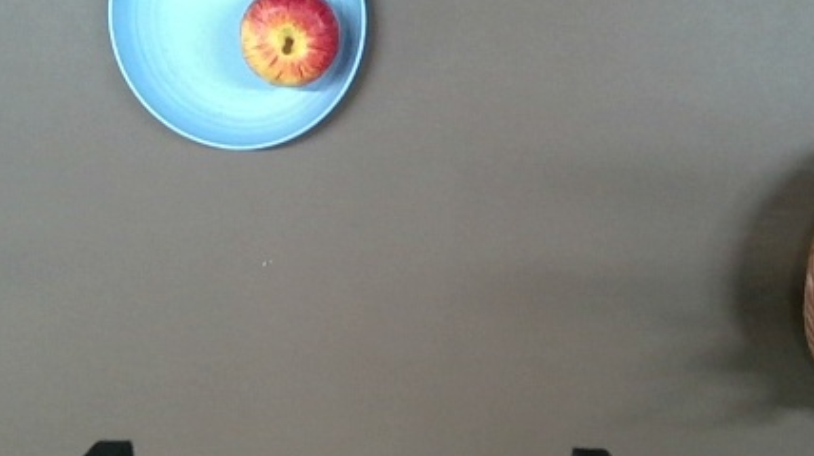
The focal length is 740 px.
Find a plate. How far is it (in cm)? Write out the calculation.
Pixel: (183, 14)
Edge pixels: (109, 17), (368, 17)
Size in the image = 368 - 109 = 259 px
Real size ≈ 20.1 cm
Depth = focal length * real size / size in the image = 740 * 20.1 / 259 = 57.4 cm
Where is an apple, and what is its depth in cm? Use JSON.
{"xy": [290, 37], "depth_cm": 52.3}
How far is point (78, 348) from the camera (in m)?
0.643
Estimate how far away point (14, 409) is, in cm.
65.6
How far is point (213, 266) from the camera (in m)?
0.626
